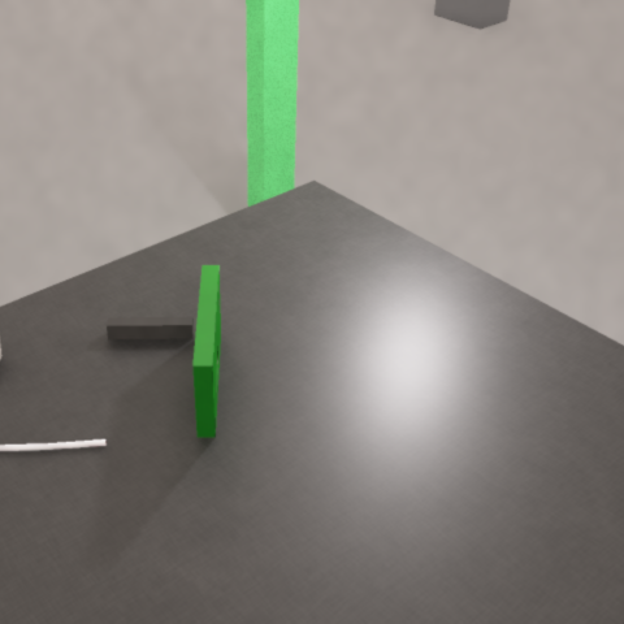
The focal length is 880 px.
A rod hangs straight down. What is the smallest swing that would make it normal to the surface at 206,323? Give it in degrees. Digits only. 0
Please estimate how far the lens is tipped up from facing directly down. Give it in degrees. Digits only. 54
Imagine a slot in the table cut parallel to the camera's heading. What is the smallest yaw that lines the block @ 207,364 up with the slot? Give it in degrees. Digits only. 4
